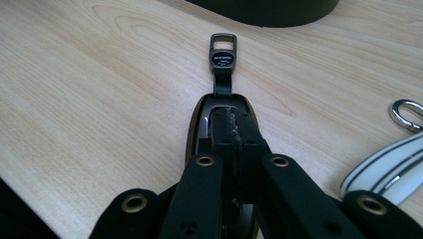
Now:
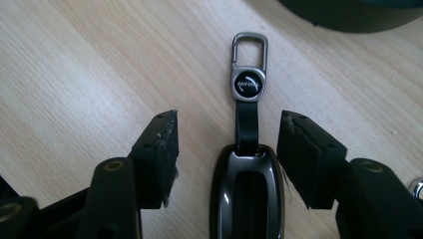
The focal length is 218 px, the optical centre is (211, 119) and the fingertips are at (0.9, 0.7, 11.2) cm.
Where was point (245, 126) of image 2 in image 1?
[220, 84]
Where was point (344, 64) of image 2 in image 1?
[292, 43]
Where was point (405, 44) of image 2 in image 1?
[329, 27]
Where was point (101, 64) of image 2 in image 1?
[99, 67]
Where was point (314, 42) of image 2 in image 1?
[265, 35]
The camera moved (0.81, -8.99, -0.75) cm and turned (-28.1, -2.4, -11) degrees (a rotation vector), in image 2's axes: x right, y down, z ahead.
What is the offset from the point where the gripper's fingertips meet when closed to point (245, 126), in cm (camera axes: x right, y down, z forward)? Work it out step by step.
Match in image 1: (220, 84)
Lens distortion: small
With the camera's turn undone = (220, 84) rotated by (28.1, 2.4, 11) degrees = (253, -42)
Disparity in y = -42 - 126 = -168 px
Pixels from centre = -42 - 119 = -161 px
Depth = (focal length · move down - pixels from centre · move ahead) / disparity = (218 · (-8.99) - (-161) · (-0.75)) / (-168) = (-1959.82 - 120.75) / (-168) = -2080.57 / (-168) = 12.4 cm
Right of the camera = (x - centre x) · depth / focal length = (245 - 211) · 12.4 / 218 = 1.9 cm
Down from the camera = (y - centre y) · depth / focal length = (126 - 119) · 12.4 / 218 = 0.4 cm
From the fingertips = (right, down, depth) - fingertips = (1.9, 0.4, 12.4) - (0.9, 0.7, 11.2) = (1.0, -0.3, 1.2) cm
Is that point where the fingertips would close? maybe
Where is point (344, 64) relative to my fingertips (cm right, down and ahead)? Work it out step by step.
Match in image 1: (292, 43)
Lens distortion: small
With the camera's turn undone = (292, 43) rotated by (28.1, 2.4, 11) degrees = (366, -91)
Disparity in y = -91 - 64 = -155 px
Pixels from centre = -91 - 119 = -210 px
Depth = (focal length · move down - pixels from centre · move ahead) / disparity = (218 · (-8.99) - (-210) · (-0.75)) / (-155) = (-1959.82 - 157.5) / (-155) = -2117.32 / (-155) = 13.7 cm
Right of the camera = (x - centre x) · depth / focal length = (344 - 211) · 13.7 / 218 = 8.4 cm
Down from the camera = (y - centre y) · depth / focal length = (64 - 119) · 13.7 / 218 = -3.5 cm
From the fingertips = (right, down, depth) - fingertips = (8.4, -3.5, 13.7) - (0.9, 0.7, 11.2) = (7.5, -4.2, 2.5) cm
Is that point where the fingertips would close? no
